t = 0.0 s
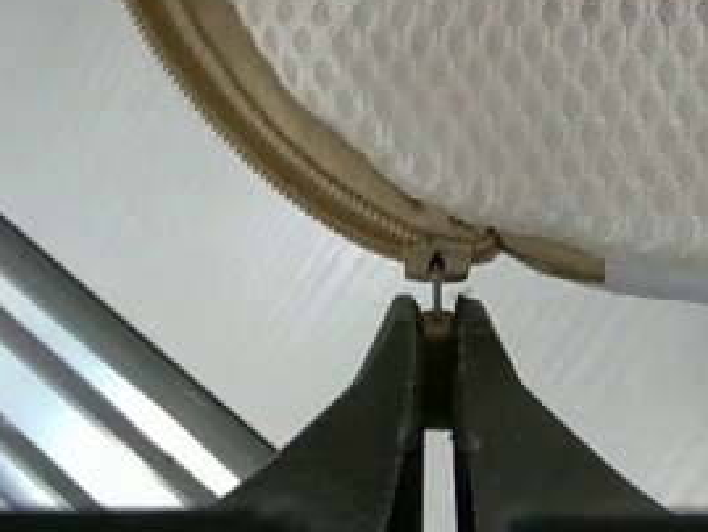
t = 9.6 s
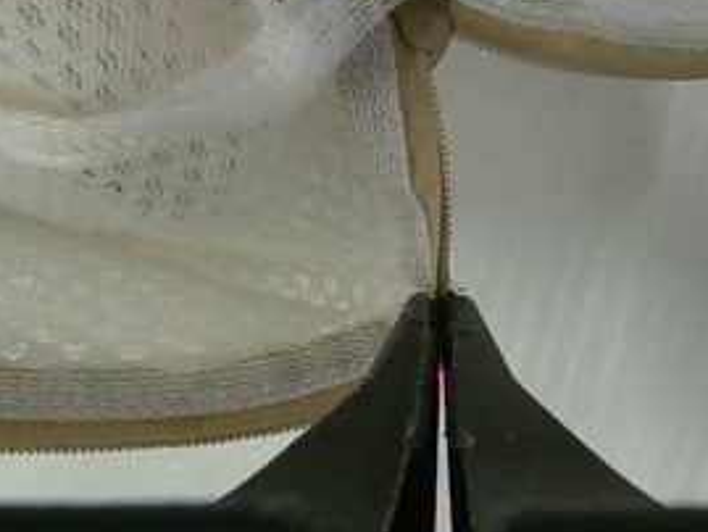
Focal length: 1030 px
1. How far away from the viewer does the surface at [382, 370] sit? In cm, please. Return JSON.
{"answer_cm": 11.4}
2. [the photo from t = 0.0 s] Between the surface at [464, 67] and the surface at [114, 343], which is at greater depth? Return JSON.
{"answer": "surface at [114, 343]"}
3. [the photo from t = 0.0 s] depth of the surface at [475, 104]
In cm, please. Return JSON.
{"answer_cm": 12.6}
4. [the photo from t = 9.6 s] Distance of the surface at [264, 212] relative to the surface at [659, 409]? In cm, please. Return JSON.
{"answer_cm": 9.0}
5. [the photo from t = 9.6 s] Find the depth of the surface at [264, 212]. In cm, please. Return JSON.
{"answer_cm": 16.3}
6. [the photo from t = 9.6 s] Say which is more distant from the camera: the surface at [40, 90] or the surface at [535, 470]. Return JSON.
{"answer": "surface at [40, 90]"}
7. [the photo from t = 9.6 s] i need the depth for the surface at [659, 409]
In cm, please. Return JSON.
{"answer_cm": 20.0}
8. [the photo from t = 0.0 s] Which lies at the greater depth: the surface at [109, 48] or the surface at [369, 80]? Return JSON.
{"answer": "surface at [109, 48]"}
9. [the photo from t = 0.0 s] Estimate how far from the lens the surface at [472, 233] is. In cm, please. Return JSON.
{"answer_cm": 13.5}
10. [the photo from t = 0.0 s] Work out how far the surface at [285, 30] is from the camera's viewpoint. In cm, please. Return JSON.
{"answer_cm": 12.7}
